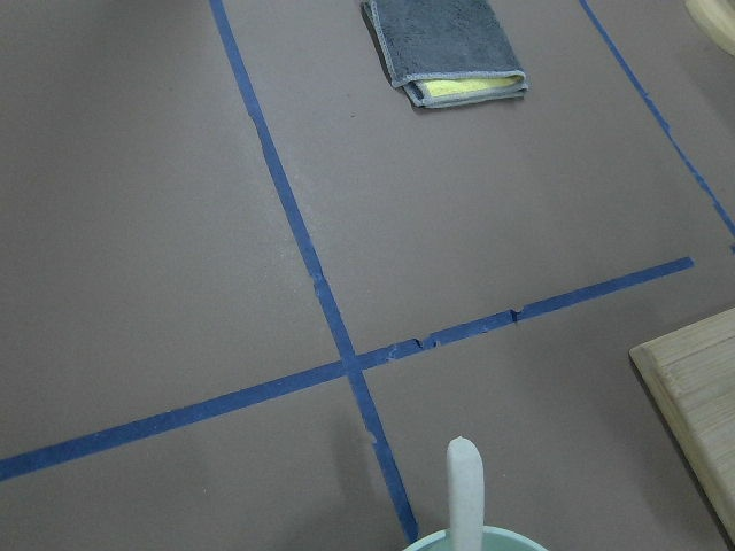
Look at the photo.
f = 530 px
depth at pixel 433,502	12 inches
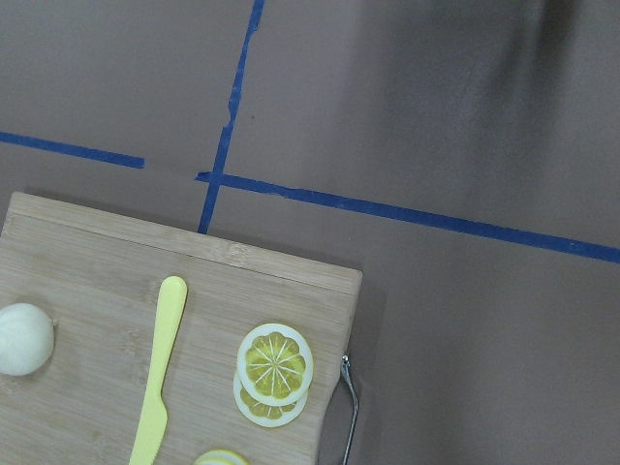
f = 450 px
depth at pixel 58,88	17 inches
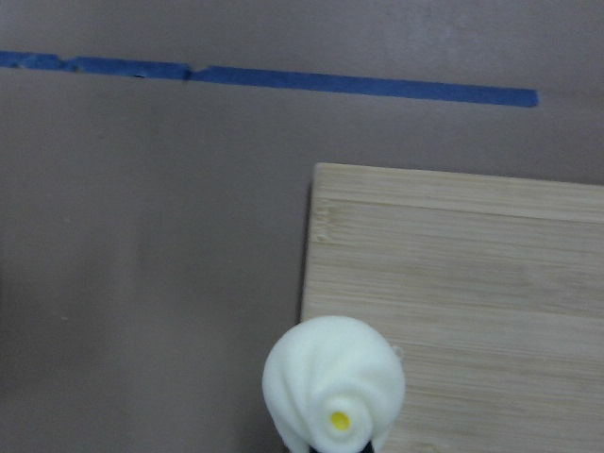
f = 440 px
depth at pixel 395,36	10 inches
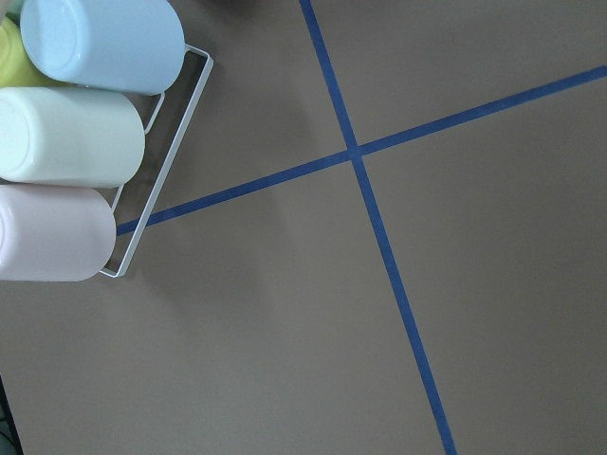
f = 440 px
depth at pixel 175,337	16 inches
